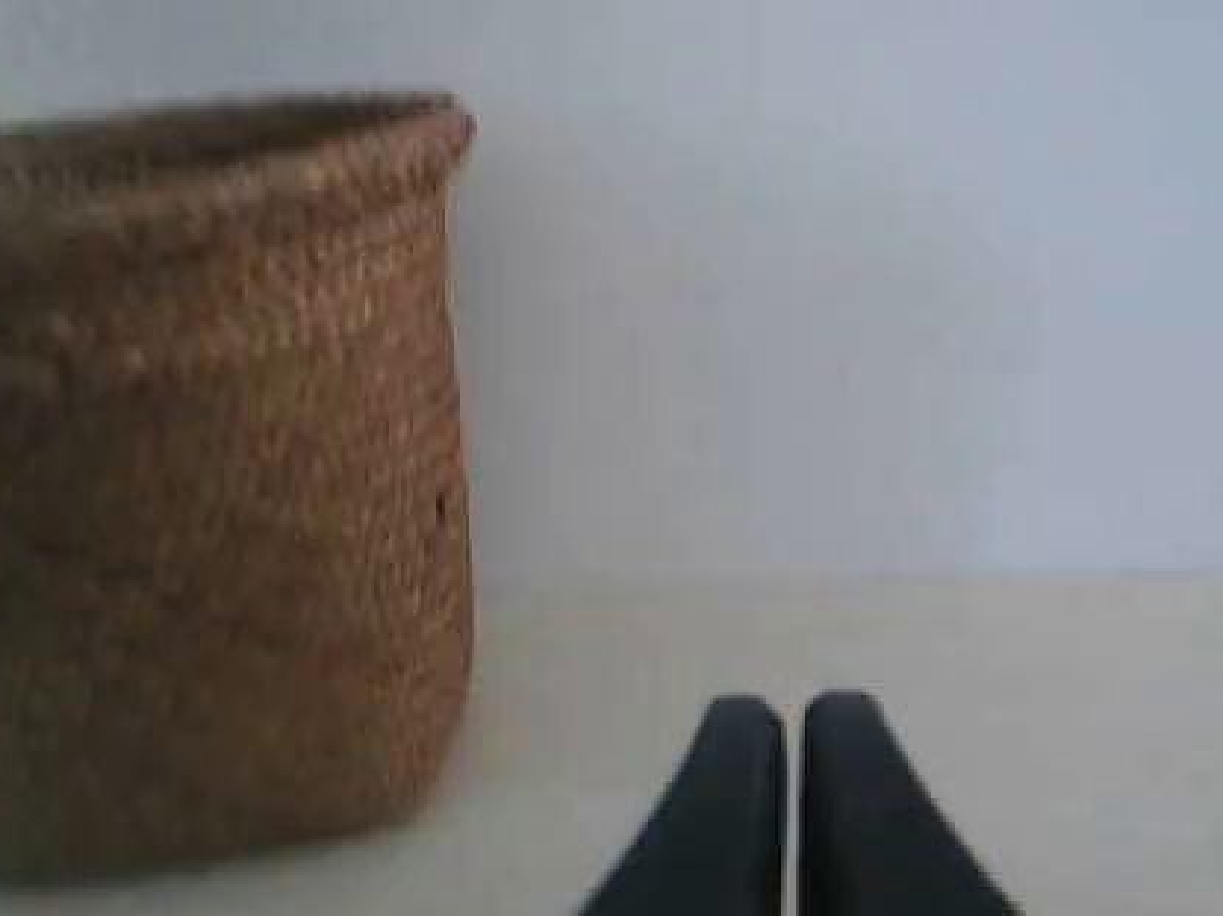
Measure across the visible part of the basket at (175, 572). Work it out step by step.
Real span ≈ 31.6 cm
Opposite edges: (172, 110), (172, 864)
Span in the image = 864 - 110 = 754 px
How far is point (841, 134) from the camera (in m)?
0.640
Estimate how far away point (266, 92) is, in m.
0.649
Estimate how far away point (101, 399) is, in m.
0.446
